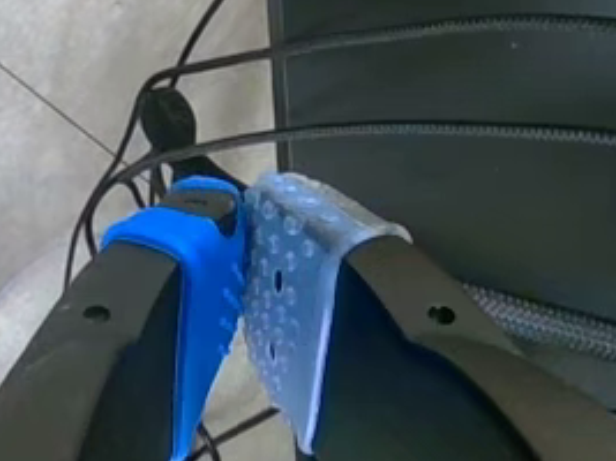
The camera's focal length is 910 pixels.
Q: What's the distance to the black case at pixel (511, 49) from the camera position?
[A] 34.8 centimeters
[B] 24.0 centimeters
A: [A]
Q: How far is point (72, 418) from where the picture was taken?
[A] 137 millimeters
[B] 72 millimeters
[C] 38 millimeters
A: [B]
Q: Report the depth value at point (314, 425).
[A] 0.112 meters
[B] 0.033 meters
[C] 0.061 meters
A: [A]
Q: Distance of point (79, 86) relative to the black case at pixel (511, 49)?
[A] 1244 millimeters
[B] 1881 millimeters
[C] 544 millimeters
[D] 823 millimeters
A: [C]
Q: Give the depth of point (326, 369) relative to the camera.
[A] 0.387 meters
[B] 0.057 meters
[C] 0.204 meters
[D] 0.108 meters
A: [D]
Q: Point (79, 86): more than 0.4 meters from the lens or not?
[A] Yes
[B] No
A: [A]
